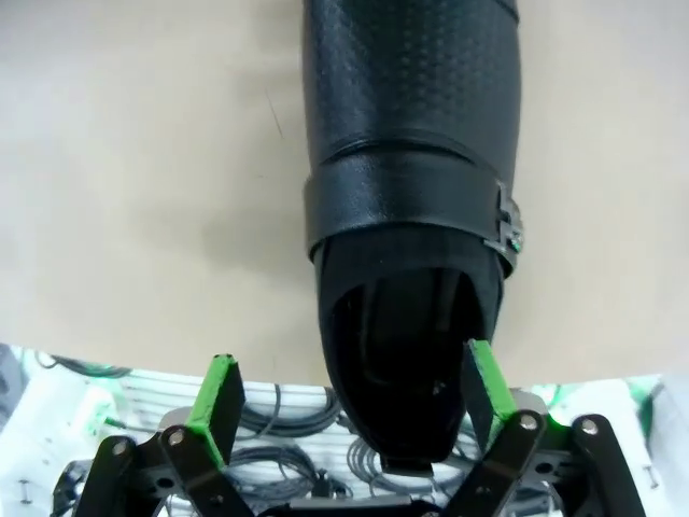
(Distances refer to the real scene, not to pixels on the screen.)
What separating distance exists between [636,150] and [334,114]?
0.565 feet

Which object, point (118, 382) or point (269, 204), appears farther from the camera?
point (118, 382)

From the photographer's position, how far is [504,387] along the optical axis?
0.10 metres

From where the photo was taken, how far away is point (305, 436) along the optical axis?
521mm

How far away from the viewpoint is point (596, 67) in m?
0.15

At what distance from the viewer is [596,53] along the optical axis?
14.2 cm

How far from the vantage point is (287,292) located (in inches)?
8.89

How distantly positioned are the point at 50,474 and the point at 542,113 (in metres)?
0.66

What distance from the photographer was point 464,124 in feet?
0.38

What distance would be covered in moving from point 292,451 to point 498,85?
1.881 feet

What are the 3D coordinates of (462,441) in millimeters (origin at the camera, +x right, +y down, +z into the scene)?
(175, 253, 519)

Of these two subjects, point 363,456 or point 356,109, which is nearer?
point 356,109

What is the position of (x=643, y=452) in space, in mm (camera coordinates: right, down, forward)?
(383, 235, 350)

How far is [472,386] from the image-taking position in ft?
0.39

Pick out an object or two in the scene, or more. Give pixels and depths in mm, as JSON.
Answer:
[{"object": "black shoe", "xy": [409, 162], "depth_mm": 107}]

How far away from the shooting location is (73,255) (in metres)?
0.22

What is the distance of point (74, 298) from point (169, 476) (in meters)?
0.22
